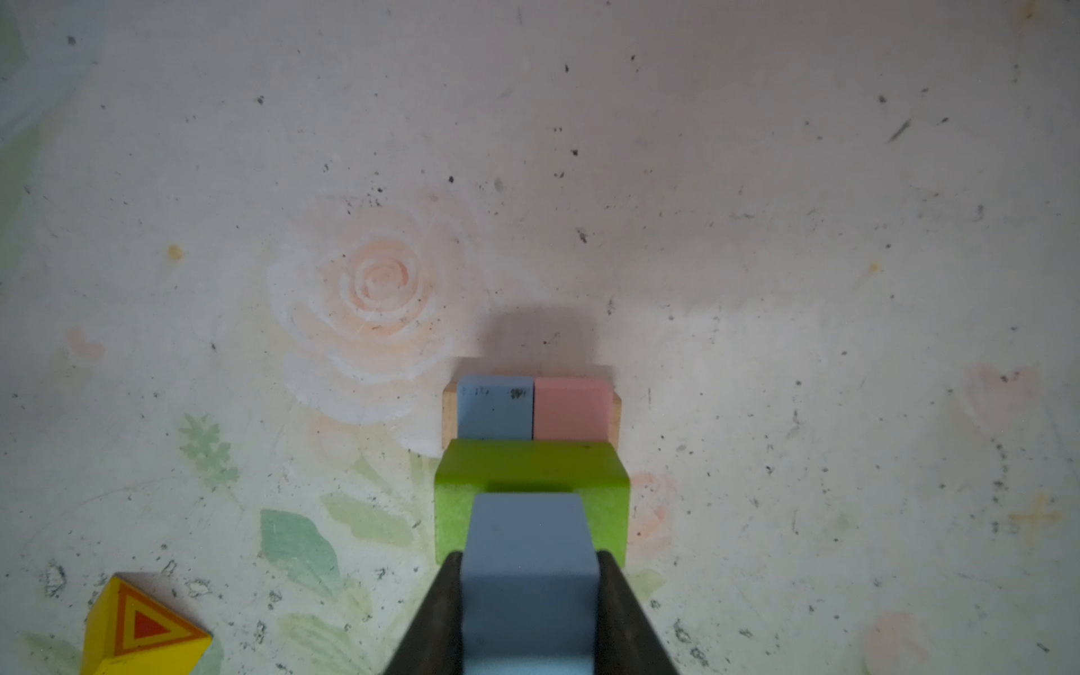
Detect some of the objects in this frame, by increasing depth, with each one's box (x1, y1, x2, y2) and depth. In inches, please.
1. green block: [434, 439, 630, 566], 4.7 in
2. blue block: [457, 376, 534, 440], 5.6 in
3. pink block: [533, 377, 613, 442], 5.6 in
4. wooden block: [442, 381, 458, 451], 6.1 in
5. yellow triangular block: [80, 577, 212, 675], 6.8 in

